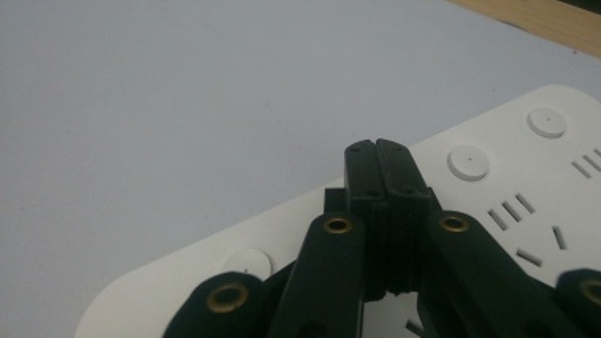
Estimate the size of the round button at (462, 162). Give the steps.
Physical size ~ 1.4 cm
Opposite edges: (447, 162), (487, 162)
Size in pixels = 487 - 447 = 40 px
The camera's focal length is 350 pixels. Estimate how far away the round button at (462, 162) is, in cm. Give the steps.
Depth = focal length * physical size / size in pixels = 350 * 1.4 / 40 = 12.2 cm
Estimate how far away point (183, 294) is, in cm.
9.5
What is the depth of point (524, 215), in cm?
11.3
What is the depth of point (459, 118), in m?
0.182
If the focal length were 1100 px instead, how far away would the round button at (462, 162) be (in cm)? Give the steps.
Depth = focal length * physical size / size in pixels = 1100 * 1.4 / 40 = 38.5 cm
